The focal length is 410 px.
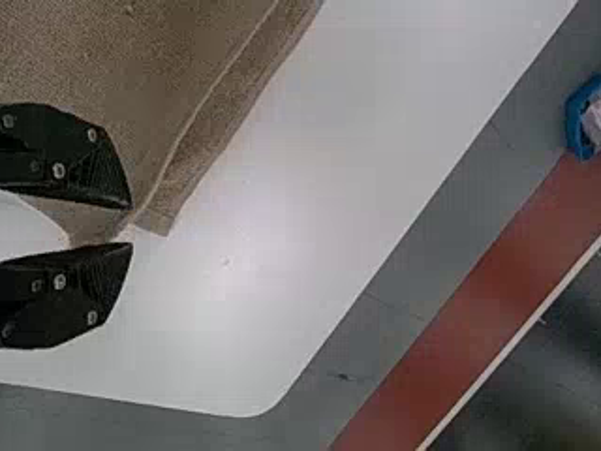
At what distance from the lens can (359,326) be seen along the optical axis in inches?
70.53

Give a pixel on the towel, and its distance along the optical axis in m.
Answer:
(98, 76), 0.234 m

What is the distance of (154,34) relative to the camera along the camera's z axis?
237 millimetres

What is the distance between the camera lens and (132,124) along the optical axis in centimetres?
25.1

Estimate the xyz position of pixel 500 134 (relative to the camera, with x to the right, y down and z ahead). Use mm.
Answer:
(782, -359, 1659)

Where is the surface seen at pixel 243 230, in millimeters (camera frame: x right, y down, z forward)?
(-47, 4, 329)

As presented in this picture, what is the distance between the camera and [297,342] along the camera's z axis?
418 millimetres

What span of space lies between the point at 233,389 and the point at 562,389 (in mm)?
3914

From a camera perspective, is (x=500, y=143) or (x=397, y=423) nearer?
(x=500, y=143)

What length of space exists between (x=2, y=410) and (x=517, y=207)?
2164 mm

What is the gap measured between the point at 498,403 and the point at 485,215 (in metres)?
1.78

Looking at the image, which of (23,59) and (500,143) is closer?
(23,59)

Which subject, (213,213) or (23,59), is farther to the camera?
(213,213)

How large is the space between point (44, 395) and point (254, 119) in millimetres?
1383

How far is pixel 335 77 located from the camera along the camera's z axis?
12.24 inches

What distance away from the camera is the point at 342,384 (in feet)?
6.38

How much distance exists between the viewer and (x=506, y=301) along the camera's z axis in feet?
7.59

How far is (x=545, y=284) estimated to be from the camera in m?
2.44
